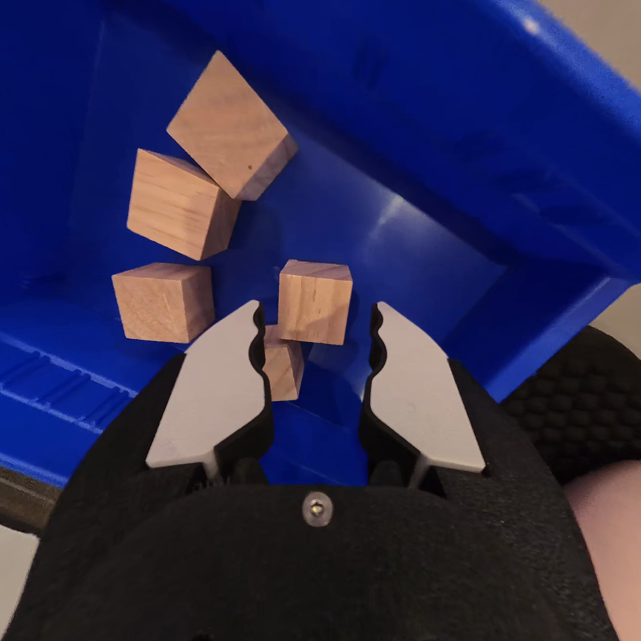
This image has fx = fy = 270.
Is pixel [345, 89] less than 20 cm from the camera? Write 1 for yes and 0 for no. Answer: 1
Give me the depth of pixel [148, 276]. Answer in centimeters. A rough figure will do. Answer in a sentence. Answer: From where the picture was taken, pixel [148, 276] is about 15 cm away.
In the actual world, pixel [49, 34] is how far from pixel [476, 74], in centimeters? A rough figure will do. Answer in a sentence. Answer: Going straight from pixel [49, 34] to pixel [476, 74] covers 18 cm.
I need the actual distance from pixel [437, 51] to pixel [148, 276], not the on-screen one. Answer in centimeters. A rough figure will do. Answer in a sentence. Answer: The straight-line distance between pixel [437, 51] and pixel [148, 276] is 15 cm.
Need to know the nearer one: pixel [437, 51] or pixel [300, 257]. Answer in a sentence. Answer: Looking at pixel [437, 51] and pixel [300, 257], what sits nearer the lens is pixel [437, 51].
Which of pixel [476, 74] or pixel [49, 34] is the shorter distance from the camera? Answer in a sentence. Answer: When pixel [476, 74] and pixel [49, 34] are compared by distance to the camera, the closer is pixel [476, 74].
